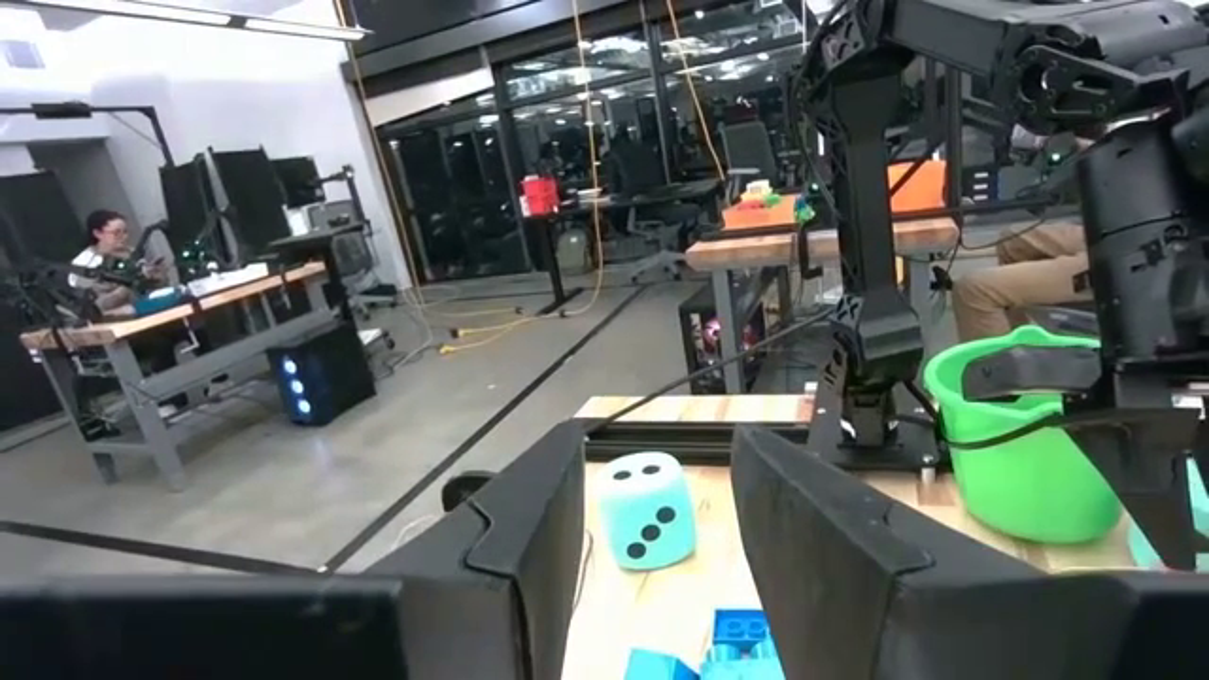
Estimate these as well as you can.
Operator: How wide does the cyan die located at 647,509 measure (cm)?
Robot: 8.3
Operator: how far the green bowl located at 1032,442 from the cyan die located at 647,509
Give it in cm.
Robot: 30.3
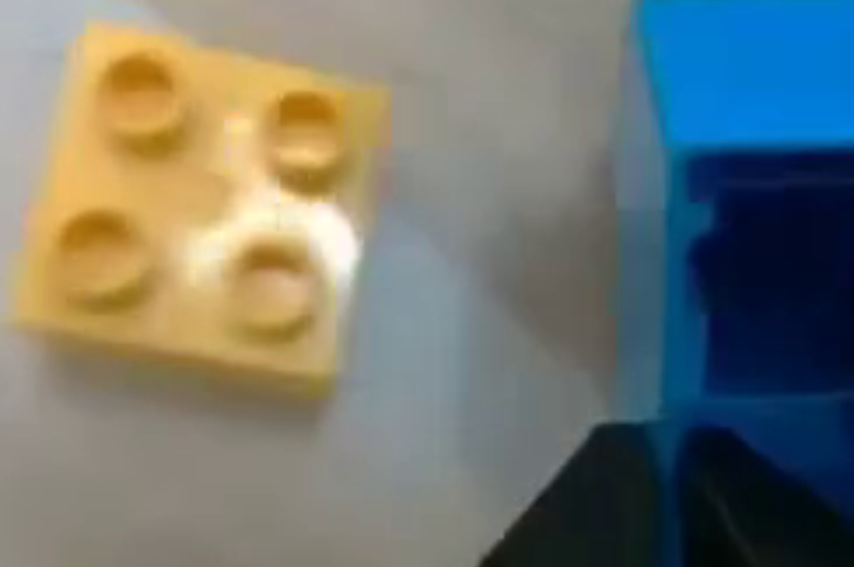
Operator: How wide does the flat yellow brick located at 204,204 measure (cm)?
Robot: 3.1
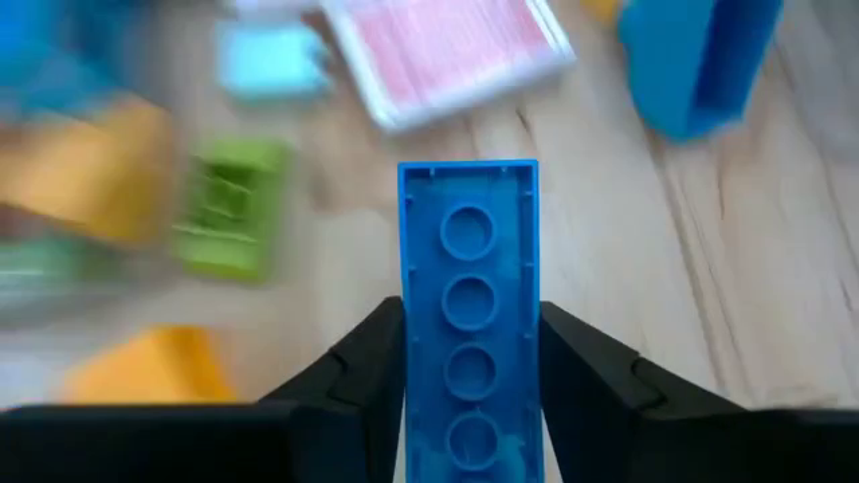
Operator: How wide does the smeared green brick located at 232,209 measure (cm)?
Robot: 3.5
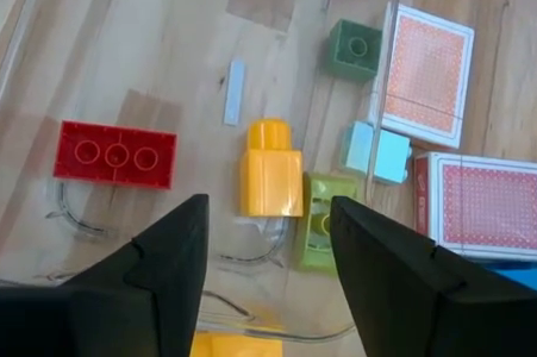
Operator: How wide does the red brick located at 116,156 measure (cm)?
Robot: 3.3
